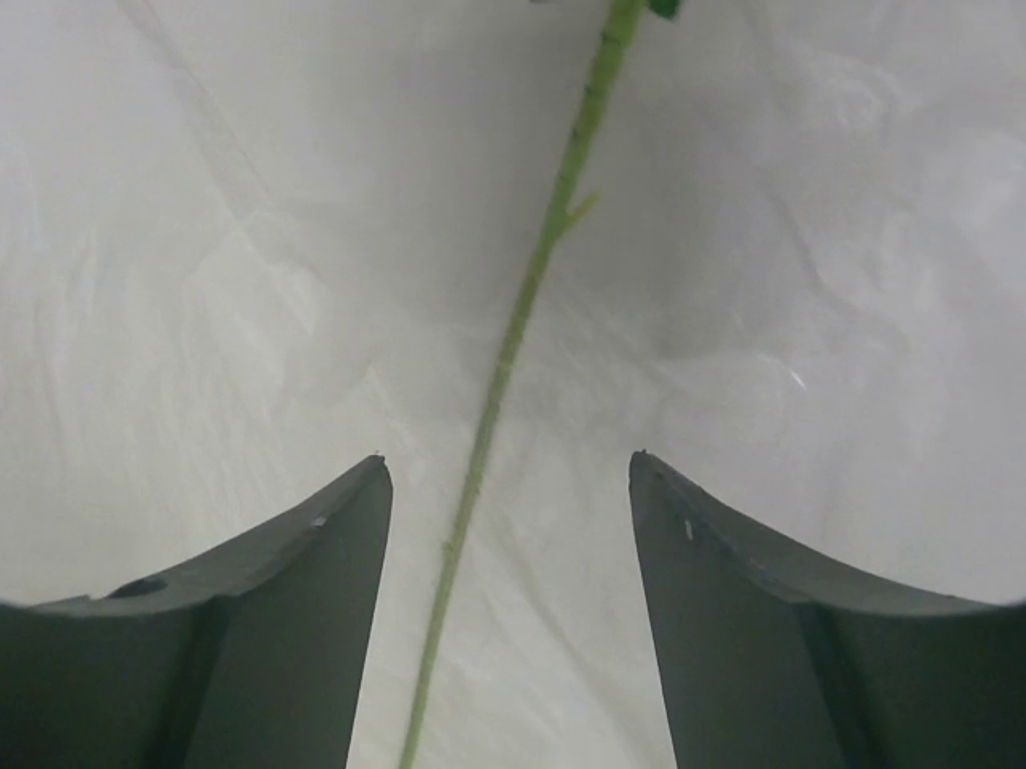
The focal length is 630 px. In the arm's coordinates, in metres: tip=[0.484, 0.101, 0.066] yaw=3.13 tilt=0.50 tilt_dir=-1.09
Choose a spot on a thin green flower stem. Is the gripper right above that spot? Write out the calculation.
Thin green flower stem: pixel (621, 32)
Spot straight below the gripper: (547, 391)
Error right in the image ≈ 0.016 m
Error up in the image ≈ 0.093 m
Image right, in the arm's axes = (cos(yaw), sin(yaw)) = (cos(3.13), sin(3.13)) = (-1.000, 0.012)
Image up, in the arm's axes = (-sin(yaw), cos(yaw)) = (-0.012, -1.000)
Move = error right × image right + error up × image up = 0.016 × (-1.000, 0.012) + 0.093 × (-0.012, -1.000) = (-0.017, -0.093) m
Target = tip + move = (0.484, 0.101) + (-0.017, -0.093) = (0.467, 0.008) m
Length of the move = √((-0.017)² + (-0.093)²) = 0.095 m
Lined up (within 0.02 m)? 0.095 ≥ 0.02, so no
